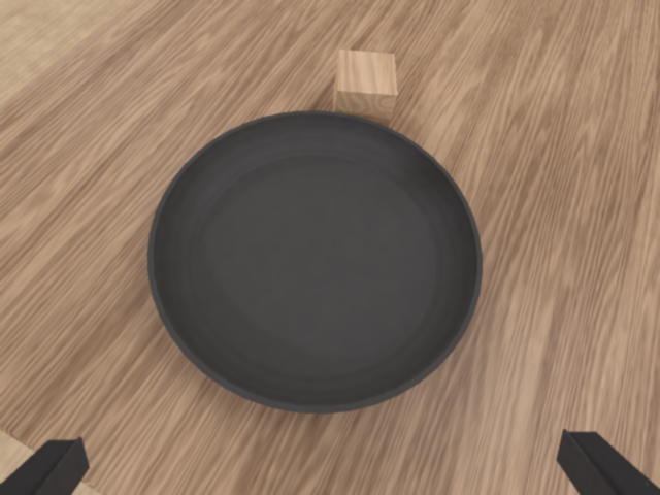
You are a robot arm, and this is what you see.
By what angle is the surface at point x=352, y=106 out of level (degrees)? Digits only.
90
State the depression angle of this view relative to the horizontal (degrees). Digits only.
64
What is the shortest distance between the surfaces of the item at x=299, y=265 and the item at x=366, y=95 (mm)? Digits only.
5
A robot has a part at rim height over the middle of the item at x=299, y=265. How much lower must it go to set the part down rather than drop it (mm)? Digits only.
21
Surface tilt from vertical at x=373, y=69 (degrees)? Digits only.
90
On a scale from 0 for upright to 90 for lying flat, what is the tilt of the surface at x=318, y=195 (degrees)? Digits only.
90
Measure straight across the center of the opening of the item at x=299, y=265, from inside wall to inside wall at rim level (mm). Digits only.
174
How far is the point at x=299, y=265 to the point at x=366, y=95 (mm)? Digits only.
115
